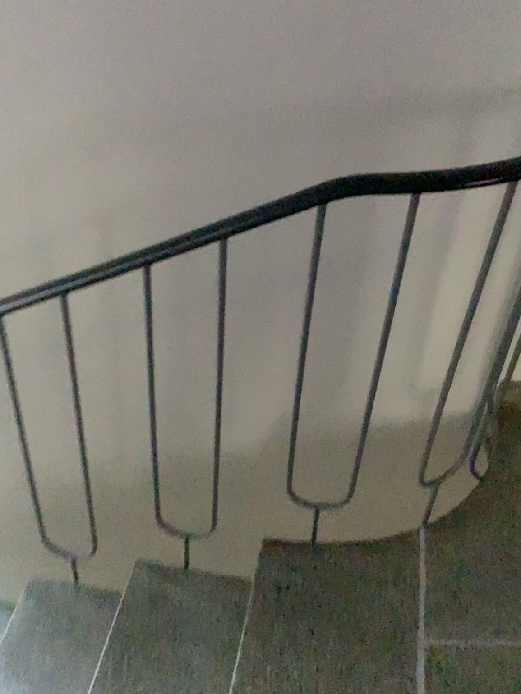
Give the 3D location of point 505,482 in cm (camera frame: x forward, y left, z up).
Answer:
(184, -62, -34)

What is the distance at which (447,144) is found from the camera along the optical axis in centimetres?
152

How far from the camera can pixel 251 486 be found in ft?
7.49

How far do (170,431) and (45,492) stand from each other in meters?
0.51

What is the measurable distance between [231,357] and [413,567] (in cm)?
70

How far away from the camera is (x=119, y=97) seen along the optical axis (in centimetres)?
147

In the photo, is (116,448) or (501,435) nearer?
(501,435)

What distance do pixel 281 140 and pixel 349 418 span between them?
860 millimetres

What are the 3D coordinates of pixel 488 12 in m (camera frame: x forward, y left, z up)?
(1.35, -0.44, 0.64)

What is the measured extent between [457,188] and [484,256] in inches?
7.4

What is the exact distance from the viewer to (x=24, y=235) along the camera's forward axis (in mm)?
1694

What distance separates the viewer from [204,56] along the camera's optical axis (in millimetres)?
1414

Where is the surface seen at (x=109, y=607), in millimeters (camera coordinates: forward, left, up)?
(1898, 388, -669)

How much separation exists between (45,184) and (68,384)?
1.57 feet

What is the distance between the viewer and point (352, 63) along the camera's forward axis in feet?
4.67

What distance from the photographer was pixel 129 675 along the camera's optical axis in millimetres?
1613

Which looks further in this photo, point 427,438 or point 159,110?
point 427,438

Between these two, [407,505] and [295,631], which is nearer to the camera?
[295,631]

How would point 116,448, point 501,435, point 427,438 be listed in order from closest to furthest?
point 427,438 < point 501,435 < point 116,448

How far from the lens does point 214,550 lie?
2.49m

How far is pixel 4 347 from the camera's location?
191 centimetres

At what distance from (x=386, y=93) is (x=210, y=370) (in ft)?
2.85

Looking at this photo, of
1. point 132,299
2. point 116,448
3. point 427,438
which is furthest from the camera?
point 116,448
